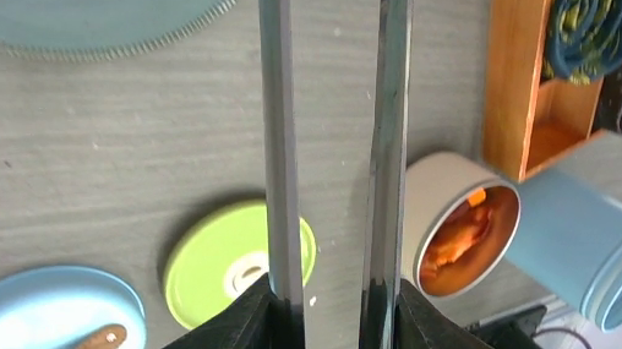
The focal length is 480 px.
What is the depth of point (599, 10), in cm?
36.3
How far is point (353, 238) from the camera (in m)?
0.41
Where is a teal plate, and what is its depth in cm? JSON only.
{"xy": [11, 3], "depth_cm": 19.4}
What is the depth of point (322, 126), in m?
0.33
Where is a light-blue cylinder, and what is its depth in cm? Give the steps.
Position in the image: (599, 254)
Edge pixels: (560, 295), (612, 198)
Span in pixels = sqrt((612 - 560)^2 + (295 - 198)^2) = 110 px
Real span: about 9.9 cm
Depth = focal length * real span / span in pixels = 480 * 9.9 / 110 = 43.2 cm
